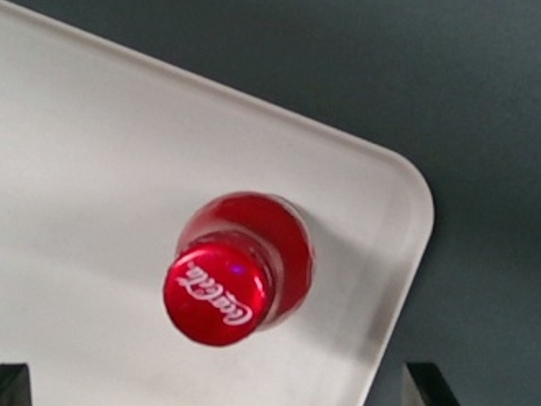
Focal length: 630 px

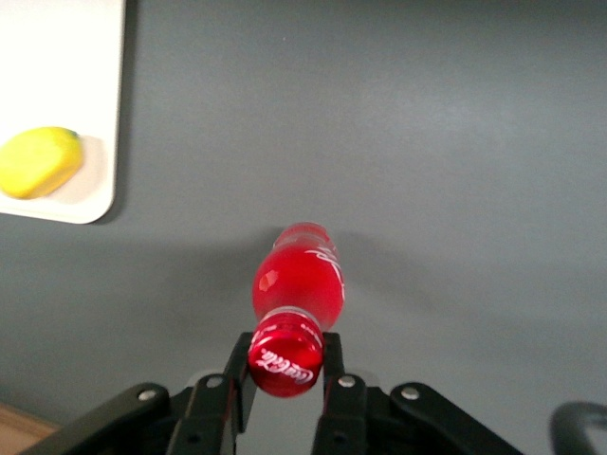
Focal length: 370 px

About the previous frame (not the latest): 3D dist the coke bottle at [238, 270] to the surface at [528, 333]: 20.4 cm
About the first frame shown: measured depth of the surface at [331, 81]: 34.4 cm
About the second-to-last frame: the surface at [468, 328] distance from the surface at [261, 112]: 15.9 cm
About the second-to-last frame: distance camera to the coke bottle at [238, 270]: 20.6 cm
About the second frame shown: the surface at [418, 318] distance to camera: 38.8 cm
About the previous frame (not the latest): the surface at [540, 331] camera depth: 34.1 cm
